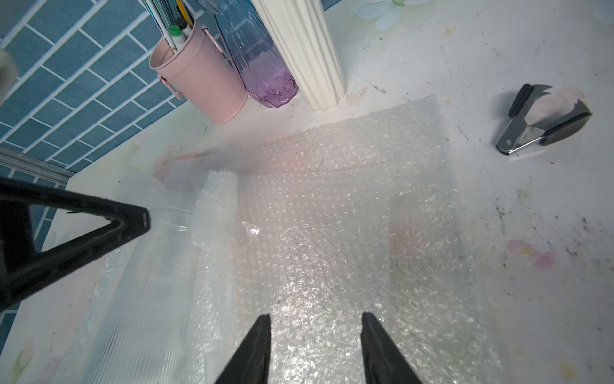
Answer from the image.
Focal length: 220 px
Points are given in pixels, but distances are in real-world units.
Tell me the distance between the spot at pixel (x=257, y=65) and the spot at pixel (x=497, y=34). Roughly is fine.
29 centimetres
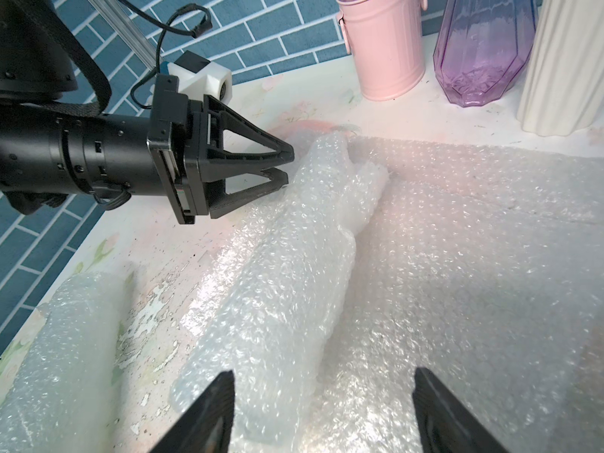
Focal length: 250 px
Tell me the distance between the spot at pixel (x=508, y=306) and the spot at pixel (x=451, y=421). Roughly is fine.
16 centimetres
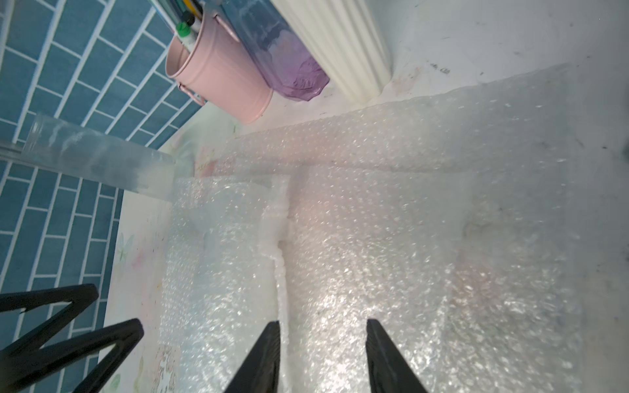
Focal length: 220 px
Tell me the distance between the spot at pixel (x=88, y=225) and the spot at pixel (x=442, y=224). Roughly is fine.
86 centimetres
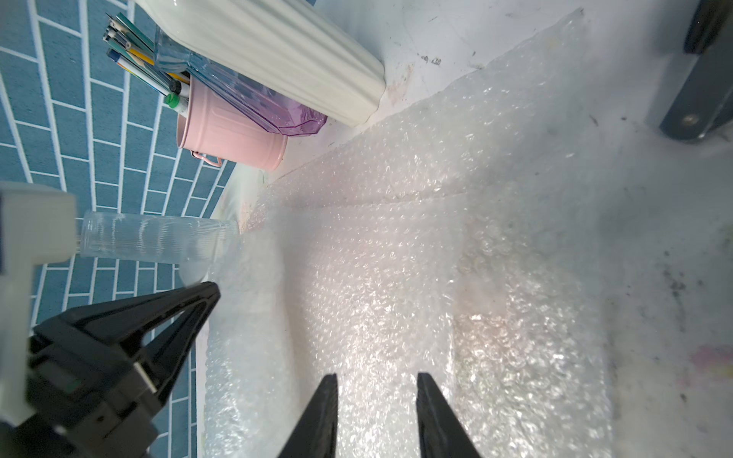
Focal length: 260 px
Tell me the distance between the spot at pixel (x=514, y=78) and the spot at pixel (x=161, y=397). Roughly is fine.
27 centimetres
